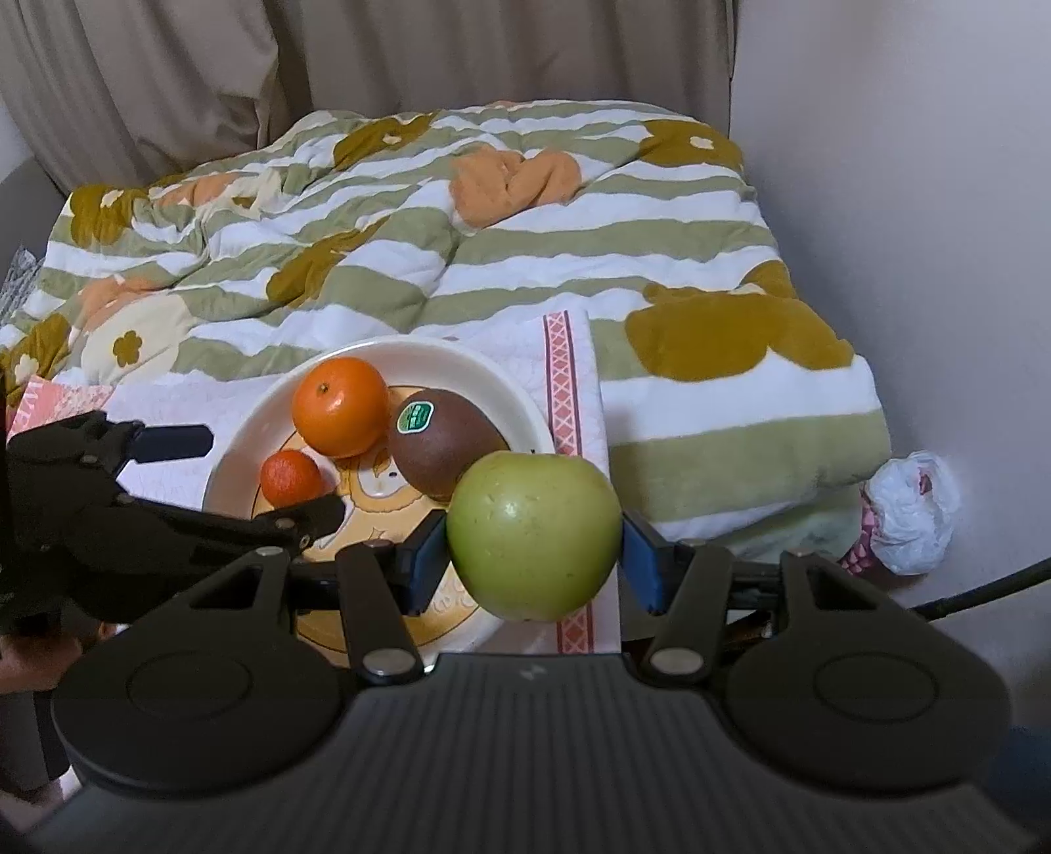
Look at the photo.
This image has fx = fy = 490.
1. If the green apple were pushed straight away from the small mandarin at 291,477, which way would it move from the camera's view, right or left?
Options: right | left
right
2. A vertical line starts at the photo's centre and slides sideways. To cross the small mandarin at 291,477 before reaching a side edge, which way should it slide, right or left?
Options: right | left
left
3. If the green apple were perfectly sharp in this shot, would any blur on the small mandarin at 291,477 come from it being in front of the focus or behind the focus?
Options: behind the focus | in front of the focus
behind the focus
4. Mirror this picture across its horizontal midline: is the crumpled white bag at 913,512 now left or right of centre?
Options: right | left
right
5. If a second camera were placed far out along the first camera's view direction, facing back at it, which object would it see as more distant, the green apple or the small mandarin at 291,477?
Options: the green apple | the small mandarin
the green apple
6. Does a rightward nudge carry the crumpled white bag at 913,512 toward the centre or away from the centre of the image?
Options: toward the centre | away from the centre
away from the centre
